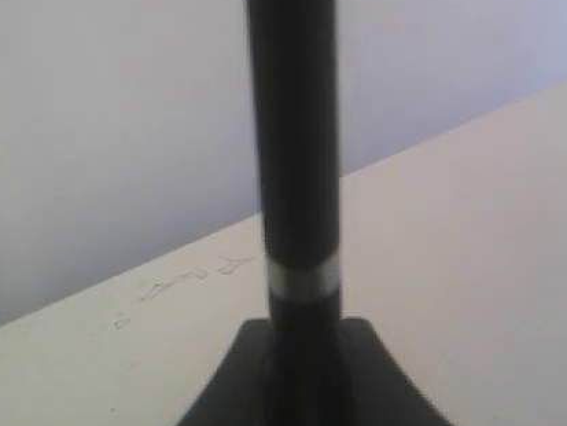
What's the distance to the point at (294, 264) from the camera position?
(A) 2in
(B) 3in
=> (B)
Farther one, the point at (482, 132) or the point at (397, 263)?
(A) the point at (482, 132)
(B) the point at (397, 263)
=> (A)
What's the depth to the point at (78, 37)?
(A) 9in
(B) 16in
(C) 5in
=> (B)
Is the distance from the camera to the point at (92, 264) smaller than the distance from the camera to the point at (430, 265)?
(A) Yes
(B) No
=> (B)
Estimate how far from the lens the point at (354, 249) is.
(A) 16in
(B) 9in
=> (A)
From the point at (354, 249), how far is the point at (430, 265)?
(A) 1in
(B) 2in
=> (B)
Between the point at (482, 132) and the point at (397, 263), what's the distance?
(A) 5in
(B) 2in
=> (A)
